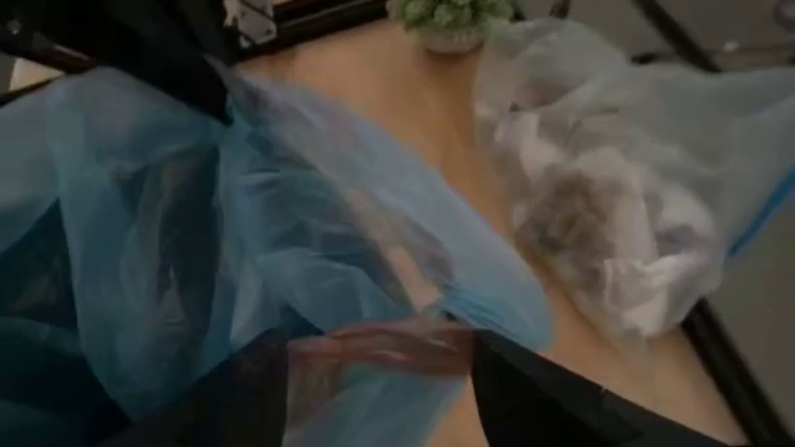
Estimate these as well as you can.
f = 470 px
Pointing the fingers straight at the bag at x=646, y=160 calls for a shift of 0.24 m right and 0.00 m up.
